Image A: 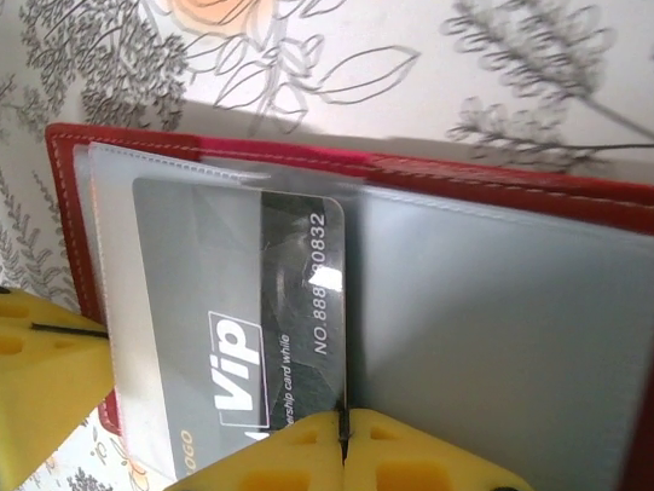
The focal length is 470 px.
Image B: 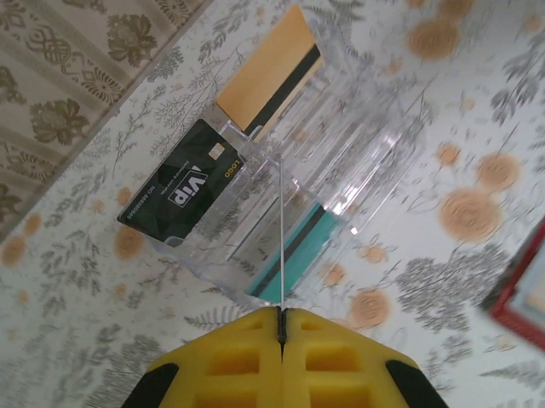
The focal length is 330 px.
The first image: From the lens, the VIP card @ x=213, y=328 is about 10.4 cm away.
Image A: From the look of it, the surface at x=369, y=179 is 8.3 cm from the camera.
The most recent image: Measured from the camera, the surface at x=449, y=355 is 23.5 cm away.
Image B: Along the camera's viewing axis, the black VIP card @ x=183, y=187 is 23.4 cm out.
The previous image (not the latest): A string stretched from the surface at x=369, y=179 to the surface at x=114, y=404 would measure 13.2 cm.
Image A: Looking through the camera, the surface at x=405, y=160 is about 8.3 cm away.
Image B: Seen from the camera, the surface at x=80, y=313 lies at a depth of 35.2 cm.
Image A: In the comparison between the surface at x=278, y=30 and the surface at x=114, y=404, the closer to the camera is the surface at x=278, y=30.
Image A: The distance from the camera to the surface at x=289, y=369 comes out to 9.5 cm.
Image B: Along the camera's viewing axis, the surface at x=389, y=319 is 25.5 cm out.
